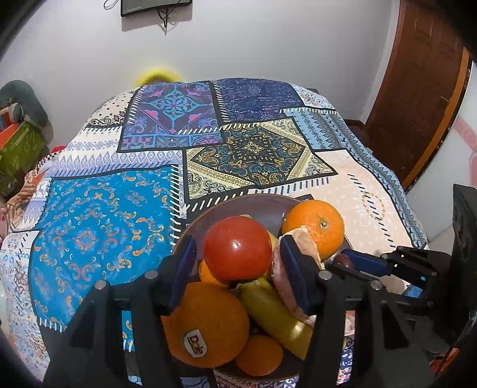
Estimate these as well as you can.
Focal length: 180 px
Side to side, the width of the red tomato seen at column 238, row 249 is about 0.047 m.
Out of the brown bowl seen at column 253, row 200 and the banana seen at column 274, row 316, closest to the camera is the banana.
